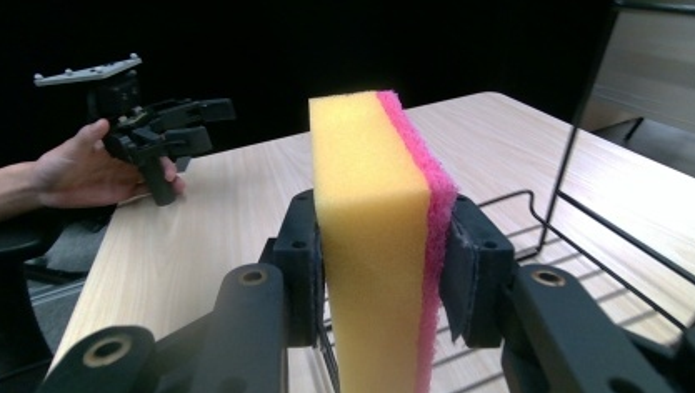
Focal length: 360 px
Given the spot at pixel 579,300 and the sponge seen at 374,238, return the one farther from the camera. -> It's the sponge seen at 374,238.
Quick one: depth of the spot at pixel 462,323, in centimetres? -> It's 7.8 centimetres away.
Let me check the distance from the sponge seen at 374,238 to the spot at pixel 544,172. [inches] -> roughly 15.0 inches
